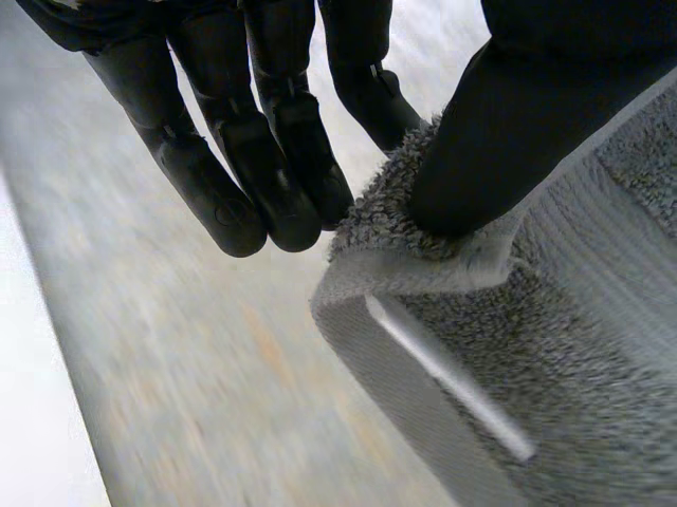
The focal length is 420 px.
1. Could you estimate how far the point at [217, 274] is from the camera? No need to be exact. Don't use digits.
fifty-four centimetres
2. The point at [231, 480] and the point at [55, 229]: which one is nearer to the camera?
the point at [231, 480]
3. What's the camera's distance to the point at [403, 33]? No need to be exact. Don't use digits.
sixty-three centimetres
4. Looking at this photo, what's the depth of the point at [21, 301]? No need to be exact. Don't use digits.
fifty-four centimetres
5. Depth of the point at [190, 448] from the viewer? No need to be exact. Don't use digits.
forty-six centimetres
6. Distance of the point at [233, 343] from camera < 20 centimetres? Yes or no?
no
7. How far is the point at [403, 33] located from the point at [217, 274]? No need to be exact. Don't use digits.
forty-six centimetres
